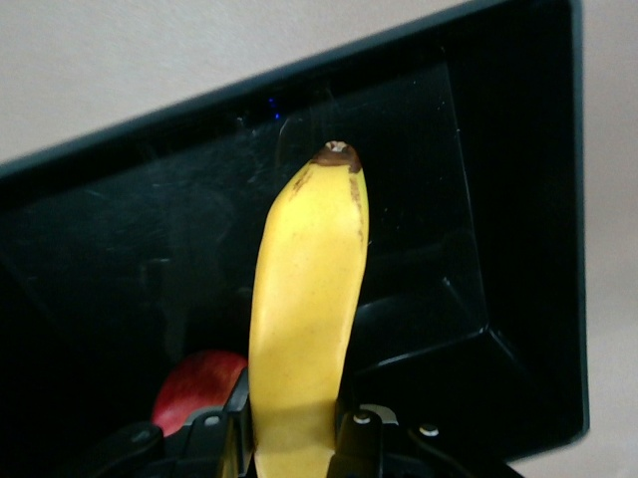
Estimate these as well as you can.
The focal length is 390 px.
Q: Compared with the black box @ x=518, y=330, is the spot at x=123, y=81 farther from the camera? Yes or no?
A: no
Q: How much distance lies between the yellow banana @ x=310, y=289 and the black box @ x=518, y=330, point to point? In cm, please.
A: About 20.8 cm, straight-line.
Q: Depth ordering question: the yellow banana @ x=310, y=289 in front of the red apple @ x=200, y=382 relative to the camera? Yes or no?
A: yes
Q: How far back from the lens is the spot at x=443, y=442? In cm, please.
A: 10.3 cm from the camera.
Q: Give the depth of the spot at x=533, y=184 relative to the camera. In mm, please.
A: Around 194 mm.
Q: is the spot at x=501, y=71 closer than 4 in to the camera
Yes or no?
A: no
